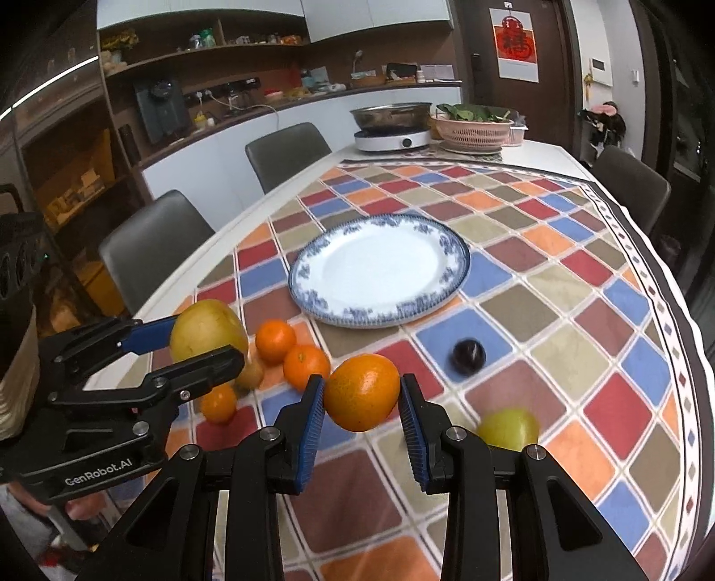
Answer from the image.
Query: How far would I have to move to get from the point at <486, 113> to the point at <352, 139> in a straight line, in inches? Answer in JSON.
Result: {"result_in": 59.1}
Query: In this picture, how far from the camera is the point at <500, 203>, in inches? Answer in JSON.
Result: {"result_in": 16.3}
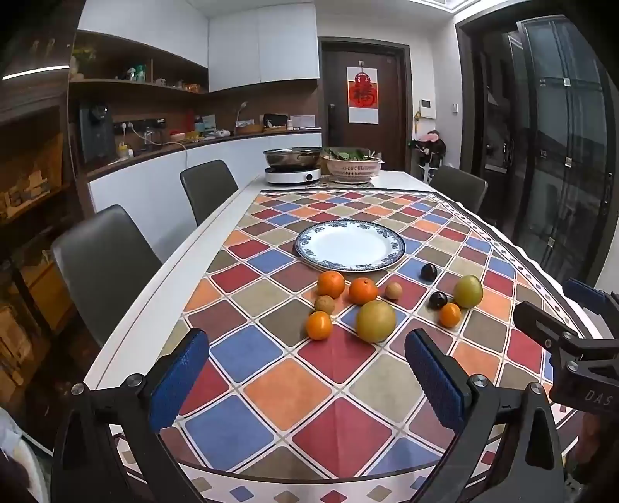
Query: How far would I have to move to get from the point at <119, 150> to the point at <223, 232> in a straight line, in inches? Answer in JSON.
Result: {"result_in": 47.6}
Query: In this picture, how far from the camera is the point at <354, 413>, in inches? Answer in JSON.
Result: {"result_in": 7.6}
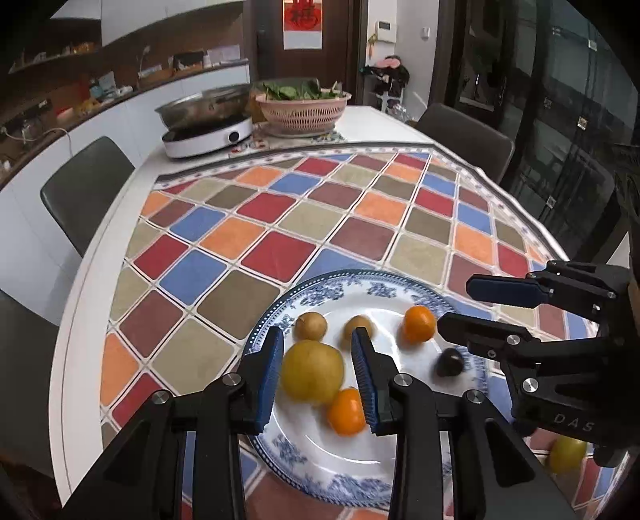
Query: How far would I have to move to get from the point at <125, 323> to the point at <237, 90> in a straight line, in inches? Answer in JSON.
Result: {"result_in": 19.9}
Query: In this picture, how far from the camera is the point at <277, 437>, in inches? Answer in JSON.
Result: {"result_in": 5.9}
